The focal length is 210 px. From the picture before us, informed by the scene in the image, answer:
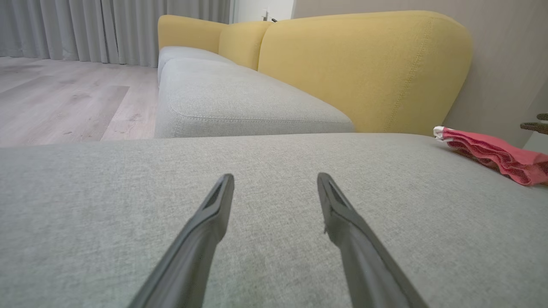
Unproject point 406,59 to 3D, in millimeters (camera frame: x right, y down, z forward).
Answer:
(369, -290, 569)

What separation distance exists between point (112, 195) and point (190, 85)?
1.759 ft

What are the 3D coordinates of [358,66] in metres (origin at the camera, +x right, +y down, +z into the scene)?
(0.287, -0.329, 0.700)

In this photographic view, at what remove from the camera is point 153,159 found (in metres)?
0.185

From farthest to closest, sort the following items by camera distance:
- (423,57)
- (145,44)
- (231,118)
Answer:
(145,44) → (423,57) → (231,118)

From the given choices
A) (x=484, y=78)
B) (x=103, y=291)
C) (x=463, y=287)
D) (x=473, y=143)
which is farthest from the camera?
(x=484, y=78)

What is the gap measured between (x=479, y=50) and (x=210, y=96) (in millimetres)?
872

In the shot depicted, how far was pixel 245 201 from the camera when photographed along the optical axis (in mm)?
146

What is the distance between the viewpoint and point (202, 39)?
7.732 ft

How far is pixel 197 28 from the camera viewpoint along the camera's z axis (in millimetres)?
2309

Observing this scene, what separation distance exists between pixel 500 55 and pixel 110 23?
3.656 m

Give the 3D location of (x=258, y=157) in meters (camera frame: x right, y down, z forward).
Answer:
(-0.016, -0.006, 0.216)

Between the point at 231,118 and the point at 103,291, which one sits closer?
the point at 103,291

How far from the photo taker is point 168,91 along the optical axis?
58.5cm

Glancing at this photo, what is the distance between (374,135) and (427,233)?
11.36 inches

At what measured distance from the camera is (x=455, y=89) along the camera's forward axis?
0.657 metres

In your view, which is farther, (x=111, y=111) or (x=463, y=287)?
(x=111, y=111)

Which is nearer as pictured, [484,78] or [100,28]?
[484,78]

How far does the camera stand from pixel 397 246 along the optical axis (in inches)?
5.15

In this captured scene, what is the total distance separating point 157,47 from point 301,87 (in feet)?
9.367

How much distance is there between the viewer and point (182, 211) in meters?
0.129

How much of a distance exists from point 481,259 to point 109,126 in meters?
1.390

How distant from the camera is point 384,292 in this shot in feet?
0.176
